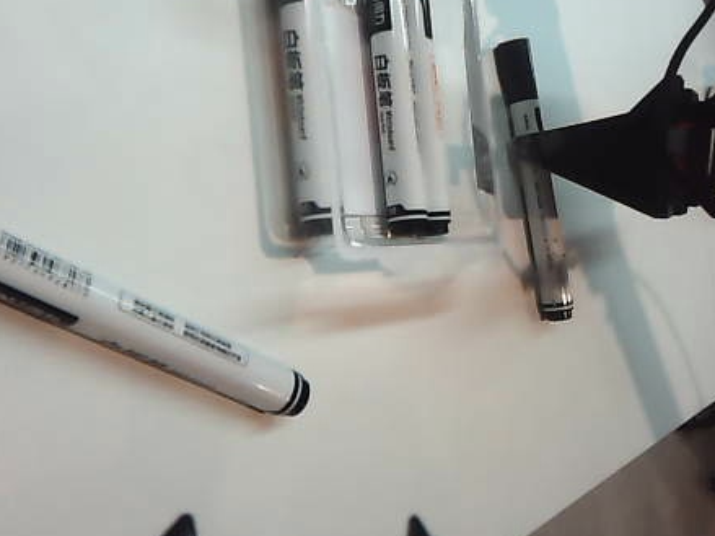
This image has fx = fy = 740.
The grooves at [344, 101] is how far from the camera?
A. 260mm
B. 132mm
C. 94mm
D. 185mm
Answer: A
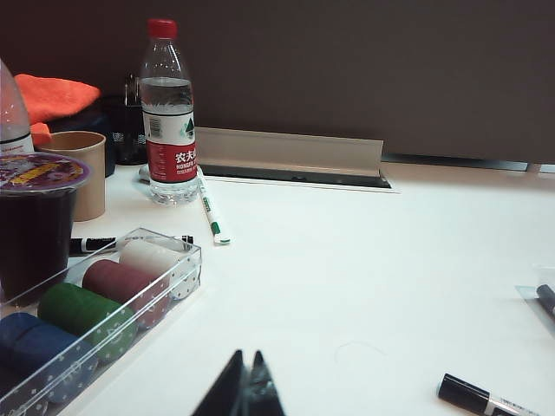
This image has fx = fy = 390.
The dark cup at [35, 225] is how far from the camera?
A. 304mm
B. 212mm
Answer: A
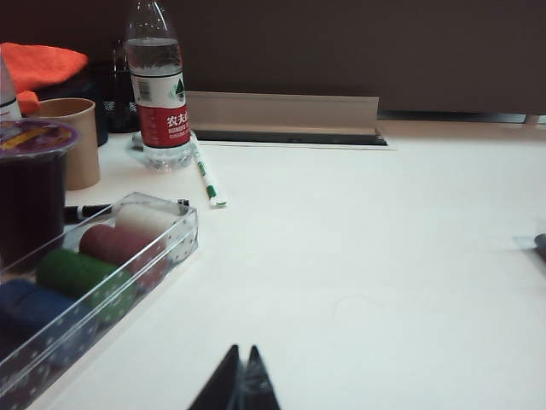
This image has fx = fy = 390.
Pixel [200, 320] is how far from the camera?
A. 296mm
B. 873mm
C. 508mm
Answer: A
